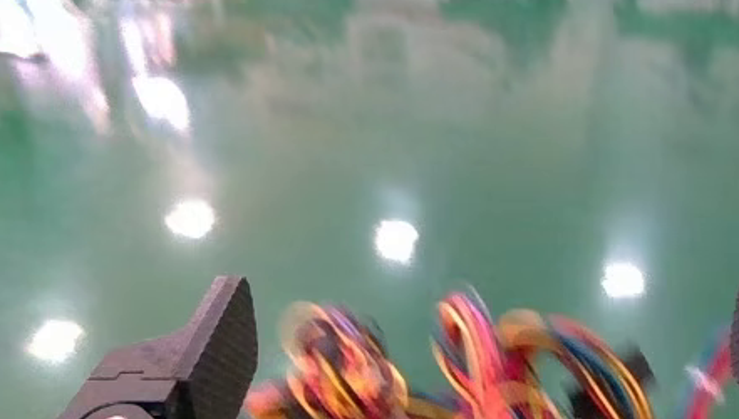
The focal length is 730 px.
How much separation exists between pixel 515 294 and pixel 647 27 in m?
2.530

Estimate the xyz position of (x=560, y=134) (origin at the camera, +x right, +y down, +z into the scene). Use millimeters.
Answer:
(781, -303, 2933)

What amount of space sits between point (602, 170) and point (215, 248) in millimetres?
1429

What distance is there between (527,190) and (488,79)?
1.001 meters

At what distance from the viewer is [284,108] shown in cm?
320.5

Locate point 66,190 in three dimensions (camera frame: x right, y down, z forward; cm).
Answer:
(-104.8, -6.3, 267.2)

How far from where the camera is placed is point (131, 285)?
7.217 ft

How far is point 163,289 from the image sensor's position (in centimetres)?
217.3

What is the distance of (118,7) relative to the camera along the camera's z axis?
435.9 centimetres

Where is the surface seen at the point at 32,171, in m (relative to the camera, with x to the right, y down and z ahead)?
(-1.208, -0.131, 2.786)

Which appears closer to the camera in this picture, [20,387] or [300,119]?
[20,387]

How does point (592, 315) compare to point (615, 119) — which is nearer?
point (592, 315)

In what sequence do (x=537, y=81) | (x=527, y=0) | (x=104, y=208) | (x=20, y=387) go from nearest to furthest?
1. (x=20, y=387)
2. (x=104, y=208)
3. (x=537, y=81)
4. (x=527, y=0)

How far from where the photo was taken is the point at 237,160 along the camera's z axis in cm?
282.9

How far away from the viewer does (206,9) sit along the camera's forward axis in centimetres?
431.6

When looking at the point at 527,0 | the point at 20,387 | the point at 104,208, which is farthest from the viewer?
the point at 527,0

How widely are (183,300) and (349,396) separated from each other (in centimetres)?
183.9

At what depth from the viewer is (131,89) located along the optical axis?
11.118 ft

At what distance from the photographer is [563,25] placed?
404.1 cm

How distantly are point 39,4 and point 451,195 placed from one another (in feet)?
10.076

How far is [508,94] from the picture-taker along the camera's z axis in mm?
3281

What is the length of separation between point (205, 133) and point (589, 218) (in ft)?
5.075

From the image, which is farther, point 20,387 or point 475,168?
point 475,168
